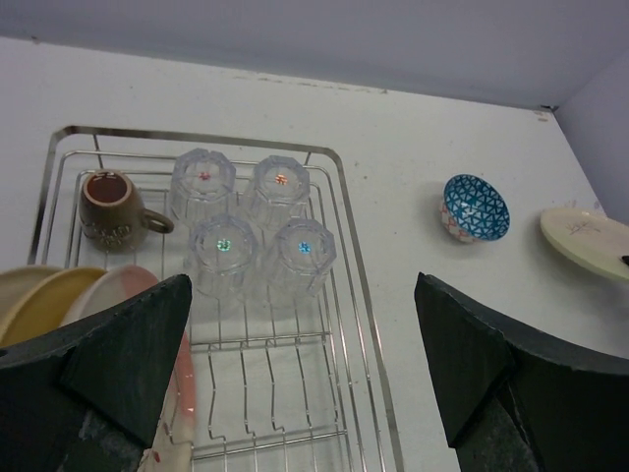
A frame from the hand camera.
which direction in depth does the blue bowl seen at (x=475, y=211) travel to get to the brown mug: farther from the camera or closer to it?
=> closer
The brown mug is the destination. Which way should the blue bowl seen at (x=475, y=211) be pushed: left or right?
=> left
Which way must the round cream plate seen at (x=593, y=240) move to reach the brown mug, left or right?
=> left
